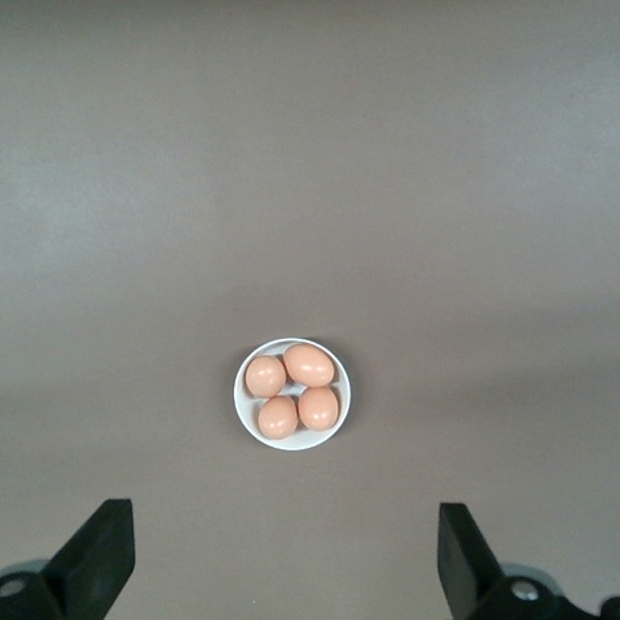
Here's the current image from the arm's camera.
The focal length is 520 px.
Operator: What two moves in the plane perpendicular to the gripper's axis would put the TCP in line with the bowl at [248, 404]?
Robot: 6.6 centimeters to the left, 6.7 centimeters down.
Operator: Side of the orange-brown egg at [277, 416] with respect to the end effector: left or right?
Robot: Left.
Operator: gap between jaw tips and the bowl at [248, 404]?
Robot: About 38.8 centimeters.
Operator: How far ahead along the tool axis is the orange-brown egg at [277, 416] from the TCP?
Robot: About 35.6 centimeters.
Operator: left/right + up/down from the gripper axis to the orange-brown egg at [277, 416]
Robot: 3.3 centimeters to the left, 7.4 centimeters down.
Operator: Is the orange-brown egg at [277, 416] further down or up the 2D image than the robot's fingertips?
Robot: Up.
